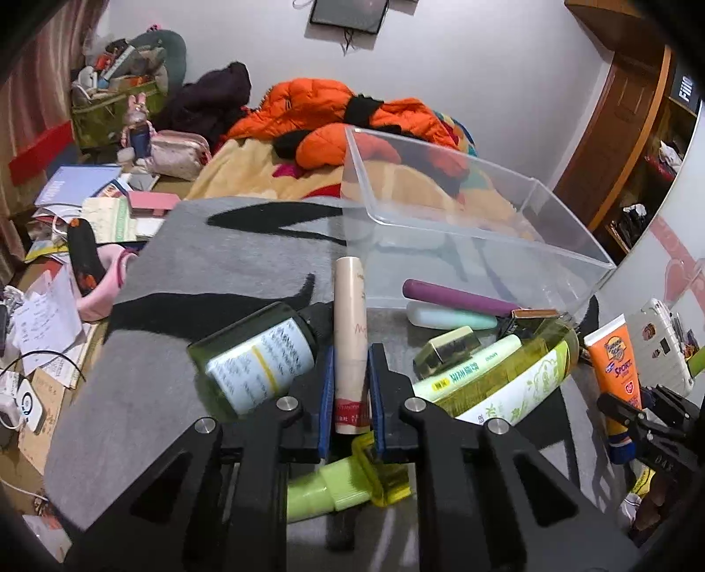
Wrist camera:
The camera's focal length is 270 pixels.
What's the distance from my viewpoint to the point at (552, 292)?
192 mm.
Give a pixel on the beige tube, and its distance along the optical axis in mm.
(349, 317), 119 mm
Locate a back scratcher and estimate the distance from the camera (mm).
Can't see any back scratcher.
